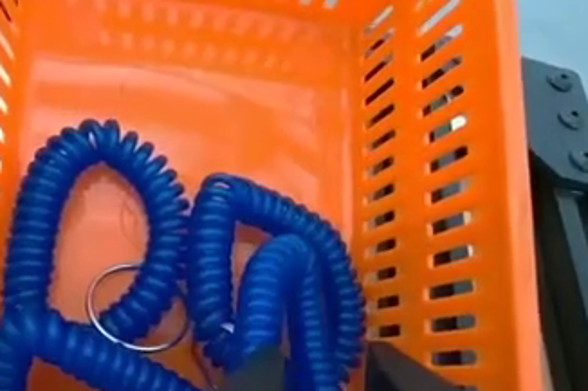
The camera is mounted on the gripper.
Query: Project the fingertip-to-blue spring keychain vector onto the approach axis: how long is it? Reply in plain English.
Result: It's 4.5 cm.
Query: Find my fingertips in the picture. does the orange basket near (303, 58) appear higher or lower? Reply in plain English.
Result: In the picture, the orange basket near (303, 58) appears higher than the fingertips.
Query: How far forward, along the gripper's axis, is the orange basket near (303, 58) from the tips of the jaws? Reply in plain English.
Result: I'd say 11.2 cm.
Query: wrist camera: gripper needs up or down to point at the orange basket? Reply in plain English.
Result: Direction: up.
